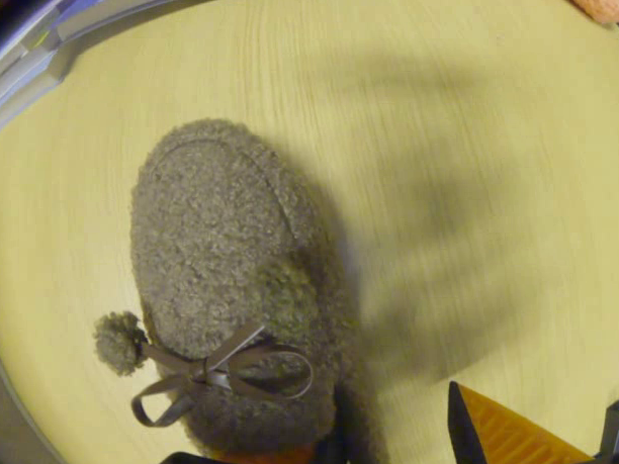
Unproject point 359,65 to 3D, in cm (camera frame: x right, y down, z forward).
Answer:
(2.2, -12.2, 18.6)

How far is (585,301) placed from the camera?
165 millimetres

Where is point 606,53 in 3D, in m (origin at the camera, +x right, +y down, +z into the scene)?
(0.289, -0.253, 0.202)

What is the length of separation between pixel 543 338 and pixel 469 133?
6.31 inches

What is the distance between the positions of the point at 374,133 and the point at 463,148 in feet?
0.180

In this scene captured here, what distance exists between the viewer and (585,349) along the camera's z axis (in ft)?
0.525

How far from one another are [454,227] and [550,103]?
149 millimetres

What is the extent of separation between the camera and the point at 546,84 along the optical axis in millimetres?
188

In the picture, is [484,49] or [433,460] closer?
[433,460]

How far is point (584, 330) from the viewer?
0.162 meters

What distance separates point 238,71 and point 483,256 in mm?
201

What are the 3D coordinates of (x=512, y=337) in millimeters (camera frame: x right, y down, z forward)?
(120, 73, 163)

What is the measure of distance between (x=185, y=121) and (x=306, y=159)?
0.270 feet

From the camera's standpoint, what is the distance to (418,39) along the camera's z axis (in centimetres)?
19.0

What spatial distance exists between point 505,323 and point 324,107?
182 mm

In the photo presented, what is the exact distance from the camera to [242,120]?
18.0 centimetres

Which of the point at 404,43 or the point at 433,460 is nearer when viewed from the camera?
the point at 433,460

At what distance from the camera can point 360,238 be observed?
6.74 inches

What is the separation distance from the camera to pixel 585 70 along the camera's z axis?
19.4 centimetres

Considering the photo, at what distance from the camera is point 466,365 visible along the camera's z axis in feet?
0.528
